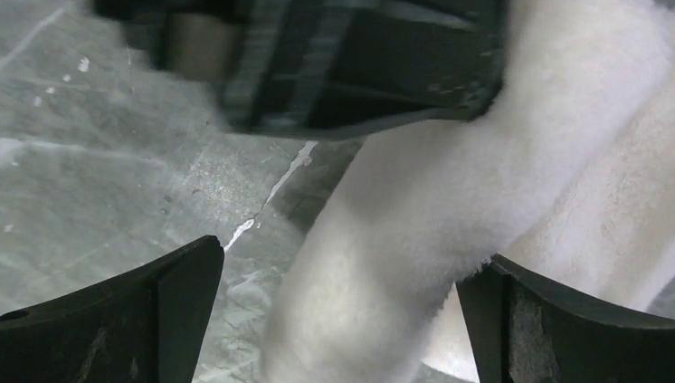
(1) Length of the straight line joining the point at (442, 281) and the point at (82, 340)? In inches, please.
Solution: 3.7in
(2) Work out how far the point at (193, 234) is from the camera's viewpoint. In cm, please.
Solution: Approximately 19.3cm.
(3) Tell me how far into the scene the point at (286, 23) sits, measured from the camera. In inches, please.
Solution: I'd estimate 1.9in.
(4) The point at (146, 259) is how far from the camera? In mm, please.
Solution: Depth: 200mm.
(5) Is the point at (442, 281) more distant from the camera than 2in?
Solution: Yes
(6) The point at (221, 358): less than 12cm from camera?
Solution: No
